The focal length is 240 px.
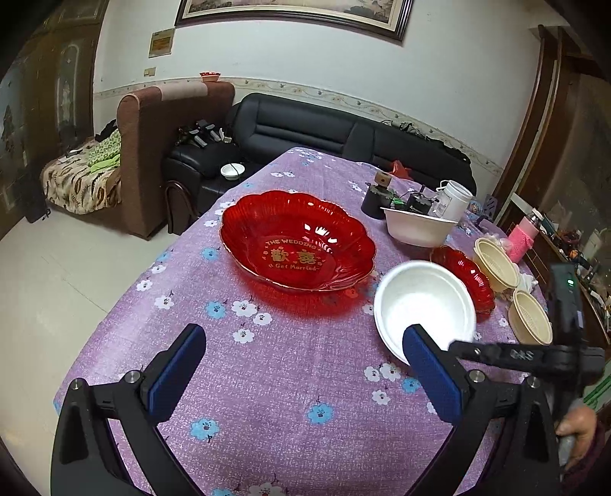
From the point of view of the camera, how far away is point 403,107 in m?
1.36

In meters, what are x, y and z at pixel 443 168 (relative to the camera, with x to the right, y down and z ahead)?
(0.981, -0.623, 1.365)

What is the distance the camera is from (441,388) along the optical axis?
2.58 inches

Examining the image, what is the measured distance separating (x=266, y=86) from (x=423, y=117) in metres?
1.21

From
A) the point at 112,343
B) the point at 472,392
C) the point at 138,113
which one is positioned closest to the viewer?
the point at 472,392

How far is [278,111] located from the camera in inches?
53.22

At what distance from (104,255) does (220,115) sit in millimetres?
1257

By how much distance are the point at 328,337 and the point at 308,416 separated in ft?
0.30

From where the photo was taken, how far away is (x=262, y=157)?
1.42 meters

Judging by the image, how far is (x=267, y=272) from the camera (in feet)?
0.95

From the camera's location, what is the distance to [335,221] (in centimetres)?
34.8

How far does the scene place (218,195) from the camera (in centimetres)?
113.3

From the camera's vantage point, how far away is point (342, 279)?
0.29 m

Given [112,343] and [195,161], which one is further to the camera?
[195,161]

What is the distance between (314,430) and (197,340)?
0.14m

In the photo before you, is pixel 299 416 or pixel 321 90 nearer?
pixel 299 416

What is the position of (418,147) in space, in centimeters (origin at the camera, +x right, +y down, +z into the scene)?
(78.4, -75.6, 135.1)
